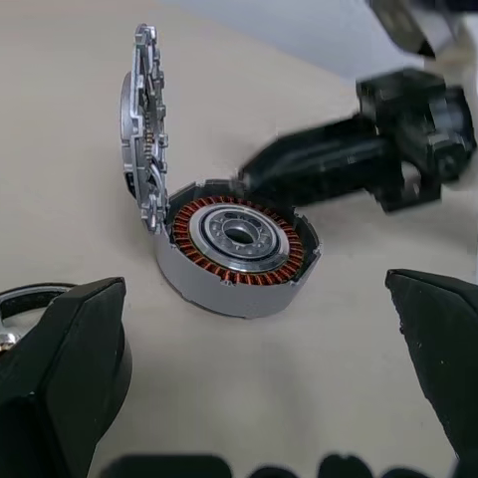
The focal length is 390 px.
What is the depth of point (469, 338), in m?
0.071
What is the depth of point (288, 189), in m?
0.188
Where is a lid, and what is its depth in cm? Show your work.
Pixel: (144, 169)
Edge pixels: (139, 26), (148, 230)
Apparent size = √((148 − 139)² + (230 − 26)²) = 204 px
True size ≈ 7.8 cm
Depth = focal length × true size ÷ apparent size = 390 × 7.8 ÷ 204 = 14.9 cm
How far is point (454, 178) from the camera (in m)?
0.176
